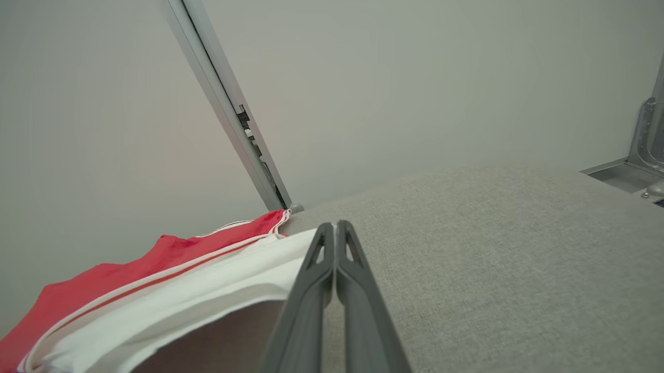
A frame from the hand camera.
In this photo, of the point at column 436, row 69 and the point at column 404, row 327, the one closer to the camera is the point at column 404, row 327.
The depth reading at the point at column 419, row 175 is 36.6 centimeters.
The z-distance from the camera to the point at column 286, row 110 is 53.6 centimeters.
